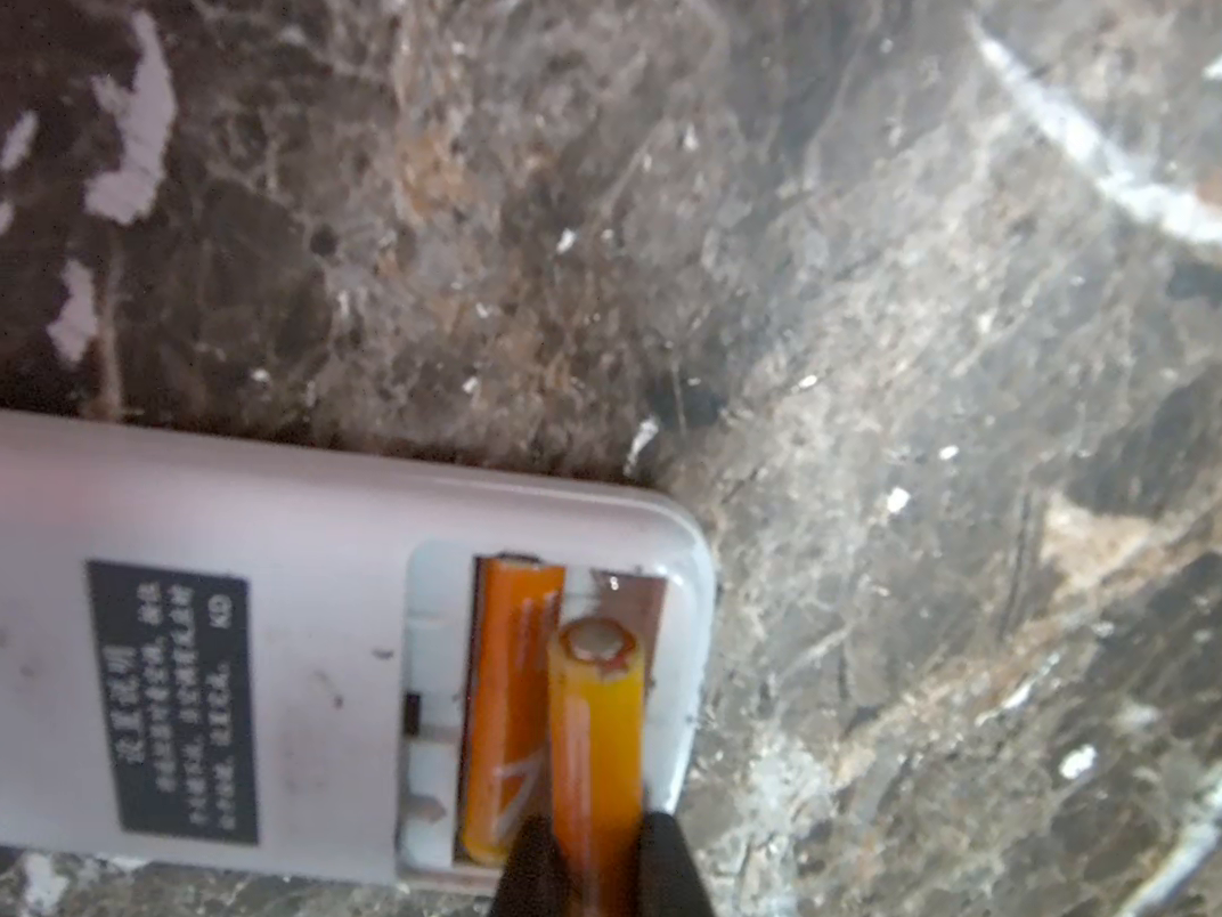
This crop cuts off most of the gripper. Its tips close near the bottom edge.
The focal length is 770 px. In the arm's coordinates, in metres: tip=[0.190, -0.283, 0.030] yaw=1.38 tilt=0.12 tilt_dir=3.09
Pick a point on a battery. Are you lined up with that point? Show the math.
Battery: pixel (596, 786)
Going straight down, the gripper lands at: (587, 861)
Error right in the image ≈ 0.001 m
Error up in the image ≈ 0.017 m
Image right, in the arm's axes = (cos(yaw), sin(yaw)) = (cos(1.38), sin(1.38)) = (0.190, 0.982)
Image up, in the arm's axes = (-sin(yaw), cos(yaw)) = (-0.982, 0.190)
Move = error right × image right + error up × image up = 0.001 × (0.190, 0.982) + 0.017 × (-0.982, 0.190) = (-0.017, 0.004) m
New position = tip + move = (0.190, -0.283) + (-0.017, 0.004) = (0.173, -0.279) m
Distance to move = √((-0.017)² + 0.004²) = 0.017 m
Lined up (within 0.02 m)? 0.017 < 0.02, so yes
